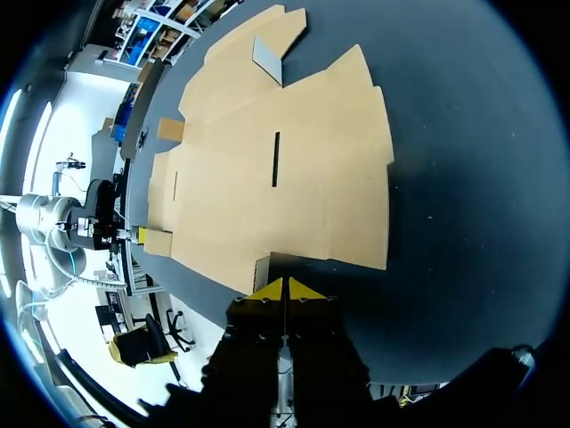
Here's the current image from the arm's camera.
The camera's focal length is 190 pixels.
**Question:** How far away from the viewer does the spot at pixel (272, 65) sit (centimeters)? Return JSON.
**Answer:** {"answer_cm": 12.3}

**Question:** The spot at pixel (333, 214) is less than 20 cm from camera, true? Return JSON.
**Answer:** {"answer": true}

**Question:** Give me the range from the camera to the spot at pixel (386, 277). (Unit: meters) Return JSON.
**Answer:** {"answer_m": 0.091}

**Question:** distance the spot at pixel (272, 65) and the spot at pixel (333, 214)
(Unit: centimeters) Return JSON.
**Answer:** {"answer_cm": 13.3}

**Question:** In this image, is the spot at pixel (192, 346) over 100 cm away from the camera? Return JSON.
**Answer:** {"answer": true}

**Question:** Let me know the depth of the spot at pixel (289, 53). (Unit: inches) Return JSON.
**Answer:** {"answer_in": 5.4}

